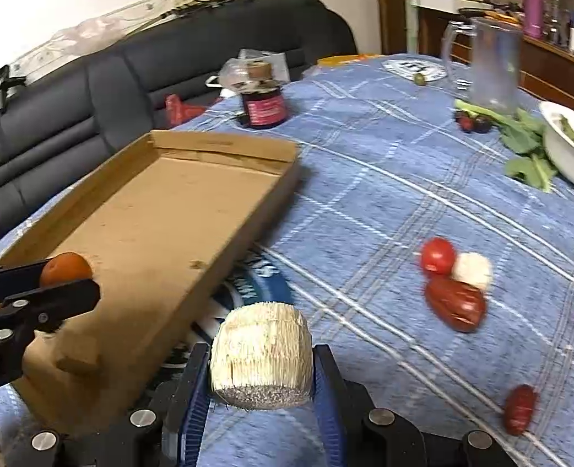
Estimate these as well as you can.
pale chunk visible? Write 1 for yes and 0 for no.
1
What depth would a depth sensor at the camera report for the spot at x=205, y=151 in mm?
372 mm
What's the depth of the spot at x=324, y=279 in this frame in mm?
244 mm
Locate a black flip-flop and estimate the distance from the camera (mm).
not visible
